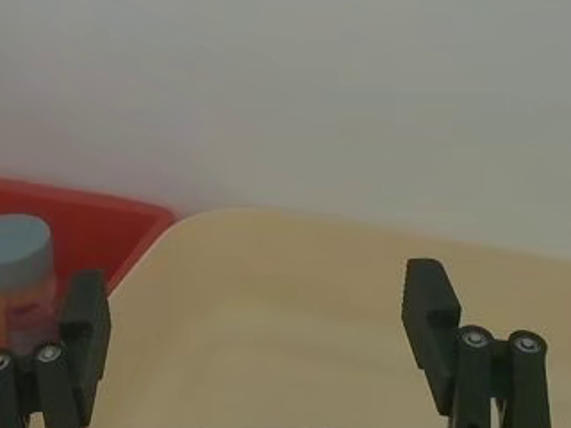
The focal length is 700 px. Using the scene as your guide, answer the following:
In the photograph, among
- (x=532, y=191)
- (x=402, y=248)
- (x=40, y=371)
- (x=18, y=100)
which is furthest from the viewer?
(x=18, y=100)

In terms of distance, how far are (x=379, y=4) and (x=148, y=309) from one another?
0.21m

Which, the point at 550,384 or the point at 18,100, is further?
the point at 18,100

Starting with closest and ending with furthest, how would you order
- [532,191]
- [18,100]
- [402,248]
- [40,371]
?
1. [40,371]
2. [532,191]
3. [402,248]
4. [18,100]

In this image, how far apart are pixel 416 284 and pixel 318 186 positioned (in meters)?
0.26

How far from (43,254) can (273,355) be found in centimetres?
15.1

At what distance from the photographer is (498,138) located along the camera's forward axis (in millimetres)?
382

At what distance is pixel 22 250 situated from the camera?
1.233ft

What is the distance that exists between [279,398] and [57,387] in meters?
0.28

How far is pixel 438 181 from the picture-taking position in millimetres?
405

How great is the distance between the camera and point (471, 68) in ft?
1.20

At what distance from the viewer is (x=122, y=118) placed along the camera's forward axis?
45.2cm

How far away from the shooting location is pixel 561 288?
406 mm

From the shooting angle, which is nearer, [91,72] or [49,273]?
[49,273]

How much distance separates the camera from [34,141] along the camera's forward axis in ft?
1.56

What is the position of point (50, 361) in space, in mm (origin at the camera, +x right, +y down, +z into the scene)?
(-49, 31, 147)

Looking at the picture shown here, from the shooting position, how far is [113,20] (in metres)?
0.42

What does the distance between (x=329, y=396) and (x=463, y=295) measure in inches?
3.87

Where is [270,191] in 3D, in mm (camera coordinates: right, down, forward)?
(-10, -15, 445)

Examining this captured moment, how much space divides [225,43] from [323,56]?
0.06m

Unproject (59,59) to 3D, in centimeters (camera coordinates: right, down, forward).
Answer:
(-14.8, -10.1, 44.3)

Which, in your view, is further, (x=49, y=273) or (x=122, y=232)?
(x=122, y=232)

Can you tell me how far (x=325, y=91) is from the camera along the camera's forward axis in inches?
15.73
